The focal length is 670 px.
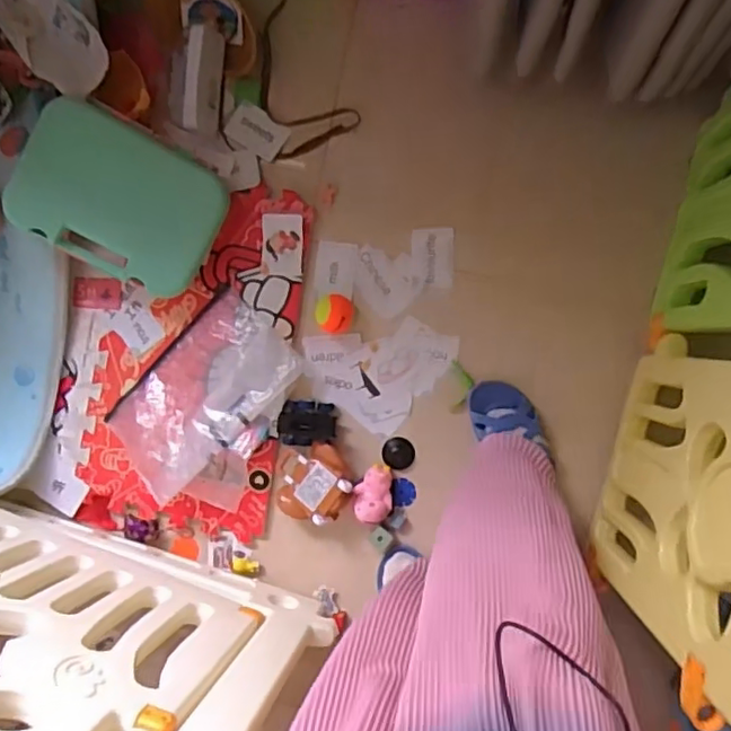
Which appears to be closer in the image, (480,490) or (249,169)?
(480,490)

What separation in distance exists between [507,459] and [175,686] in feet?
1.85

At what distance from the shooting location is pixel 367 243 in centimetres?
113.5

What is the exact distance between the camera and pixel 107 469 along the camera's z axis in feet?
3.98

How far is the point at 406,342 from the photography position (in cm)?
114.4

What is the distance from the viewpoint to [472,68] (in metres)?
1.07

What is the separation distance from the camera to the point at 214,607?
1025 millimetres

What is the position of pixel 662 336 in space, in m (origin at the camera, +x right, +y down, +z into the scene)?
(0.450, -0.044, 1.015)

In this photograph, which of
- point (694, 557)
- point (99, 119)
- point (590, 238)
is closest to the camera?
point (694, 557)

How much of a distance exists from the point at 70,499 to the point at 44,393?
20.0cm

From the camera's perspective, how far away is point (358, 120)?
44.76 inches

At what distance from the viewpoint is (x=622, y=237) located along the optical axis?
43.74 inches

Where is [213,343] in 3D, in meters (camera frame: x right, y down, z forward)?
(-0.261, -0.038, 1.155)

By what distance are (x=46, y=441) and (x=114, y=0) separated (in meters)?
0.79

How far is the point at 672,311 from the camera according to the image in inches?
38.77

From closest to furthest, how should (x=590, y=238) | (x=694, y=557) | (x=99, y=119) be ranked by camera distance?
(x=694, y=557), (x=99, y=119), (x=590, y=238)

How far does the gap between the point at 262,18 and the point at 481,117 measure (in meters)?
0.41

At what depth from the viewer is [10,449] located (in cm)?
121.2

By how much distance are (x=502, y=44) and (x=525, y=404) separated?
56.6 centimetres

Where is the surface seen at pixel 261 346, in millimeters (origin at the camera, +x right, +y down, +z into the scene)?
(-177, -32, 1136)

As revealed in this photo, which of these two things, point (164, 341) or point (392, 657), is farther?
point (164, 341)

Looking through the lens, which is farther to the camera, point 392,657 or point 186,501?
point 186,501

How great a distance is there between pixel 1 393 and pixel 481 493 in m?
0.87
